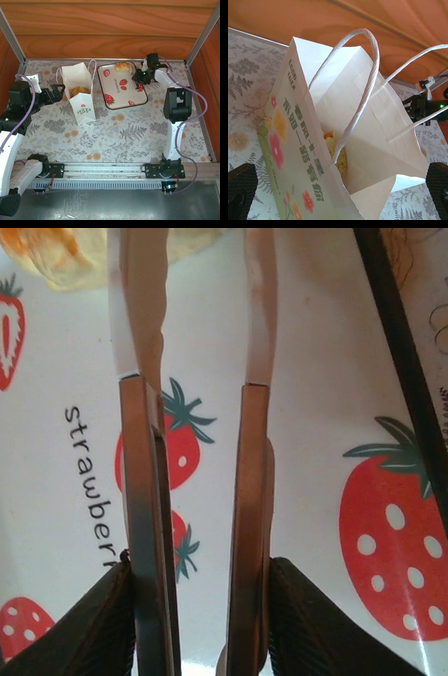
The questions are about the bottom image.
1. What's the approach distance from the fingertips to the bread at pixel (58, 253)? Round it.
Around 10 centimeters.
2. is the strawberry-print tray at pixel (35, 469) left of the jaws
Yes.
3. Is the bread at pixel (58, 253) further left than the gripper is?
Yes.
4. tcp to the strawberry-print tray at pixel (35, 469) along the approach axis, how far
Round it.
Around 12 centimeters.
